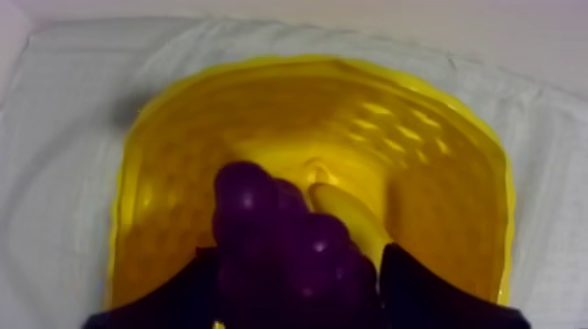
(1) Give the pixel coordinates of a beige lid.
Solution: I can't find the beige lid in this picture.
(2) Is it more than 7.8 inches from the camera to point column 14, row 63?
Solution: yep
